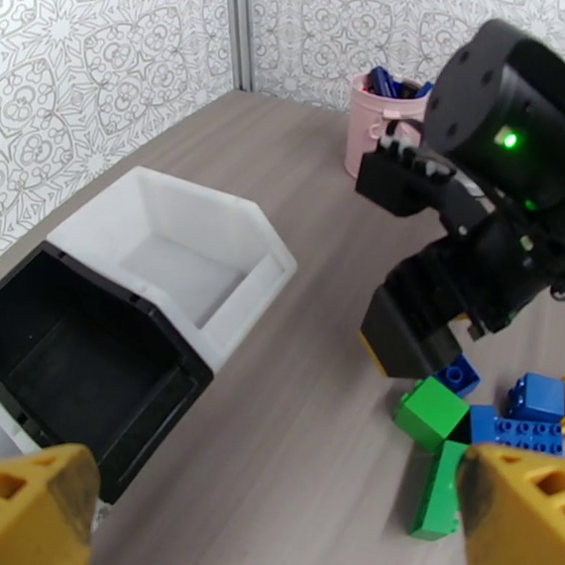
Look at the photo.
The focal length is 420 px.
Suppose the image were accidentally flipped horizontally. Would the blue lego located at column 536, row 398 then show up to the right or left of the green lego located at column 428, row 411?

left

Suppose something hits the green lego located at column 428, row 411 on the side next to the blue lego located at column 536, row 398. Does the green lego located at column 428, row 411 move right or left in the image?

left

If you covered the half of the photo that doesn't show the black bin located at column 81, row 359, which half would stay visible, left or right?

left

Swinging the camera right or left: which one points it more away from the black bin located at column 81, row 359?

right

